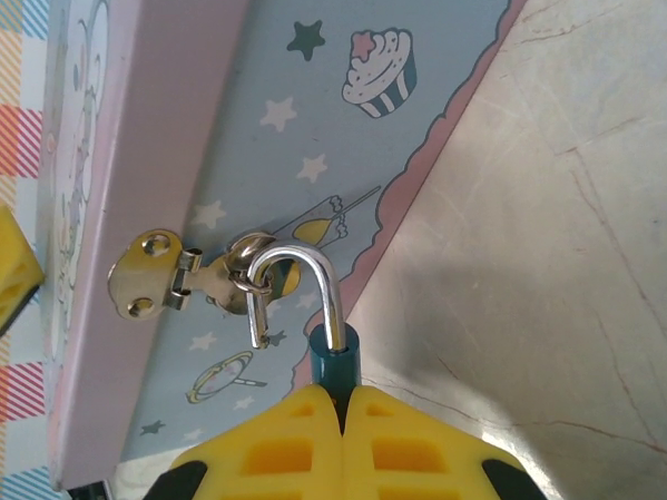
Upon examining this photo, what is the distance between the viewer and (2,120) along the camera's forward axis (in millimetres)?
544

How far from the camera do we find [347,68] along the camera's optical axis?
0.258 ft

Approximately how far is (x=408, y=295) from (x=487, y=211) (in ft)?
0.10

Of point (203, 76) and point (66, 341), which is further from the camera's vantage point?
point (66, 341)

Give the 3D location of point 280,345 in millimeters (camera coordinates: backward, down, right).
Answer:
(-126, 28, -15)

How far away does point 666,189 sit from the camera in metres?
0.07

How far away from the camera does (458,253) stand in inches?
4.12

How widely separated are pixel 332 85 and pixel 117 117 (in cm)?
3.7

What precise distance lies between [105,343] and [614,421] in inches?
3.97

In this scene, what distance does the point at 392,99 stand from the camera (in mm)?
88

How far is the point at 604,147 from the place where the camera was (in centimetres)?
7.9

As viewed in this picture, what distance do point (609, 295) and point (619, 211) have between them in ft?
0.05

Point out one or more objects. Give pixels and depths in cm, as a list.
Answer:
- small padlock (332, 369): 9.3 cm
- pale blue cartoon tin (352, 125): 8.8 cm
- brass hasp (153, 273): 8.6 cm

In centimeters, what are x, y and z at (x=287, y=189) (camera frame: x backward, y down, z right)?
(-9.0, -1.2, -0.9)

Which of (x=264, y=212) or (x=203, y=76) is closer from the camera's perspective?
(x=203, y=76)

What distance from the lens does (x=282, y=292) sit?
0.11 metres

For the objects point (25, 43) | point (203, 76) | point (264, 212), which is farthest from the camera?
point (25, 43)

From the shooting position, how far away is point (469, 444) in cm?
6.7
